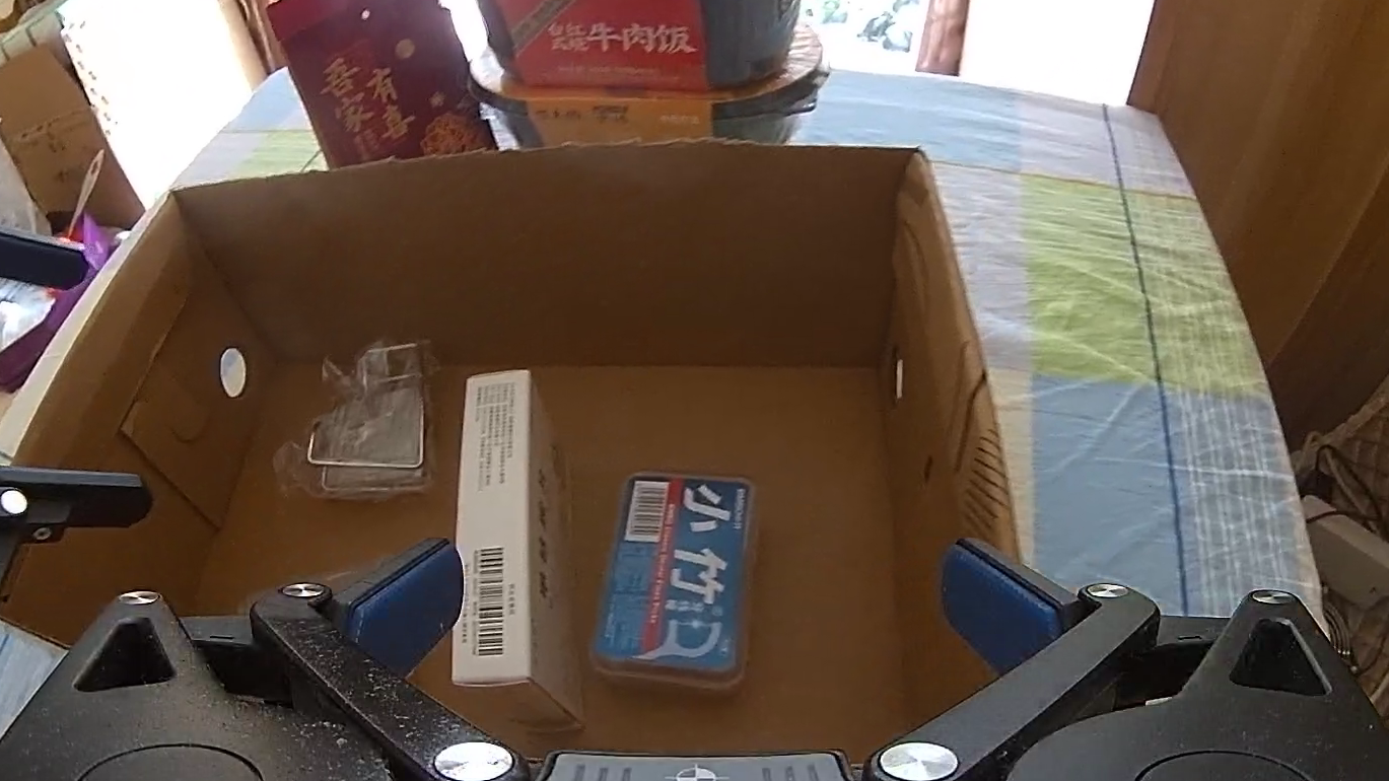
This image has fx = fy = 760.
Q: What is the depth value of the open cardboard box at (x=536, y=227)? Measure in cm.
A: about 31.2 cm
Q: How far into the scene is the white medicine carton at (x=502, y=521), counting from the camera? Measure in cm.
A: about 24.7 cm
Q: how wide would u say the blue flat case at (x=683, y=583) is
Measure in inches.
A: about 2.1 in
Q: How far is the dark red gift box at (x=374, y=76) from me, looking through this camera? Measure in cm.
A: about 39.3 cm
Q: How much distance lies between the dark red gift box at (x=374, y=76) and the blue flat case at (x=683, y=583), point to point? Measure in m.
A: about 0.331 m
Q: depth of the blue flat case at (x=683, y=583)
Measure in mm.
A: about 271 mm
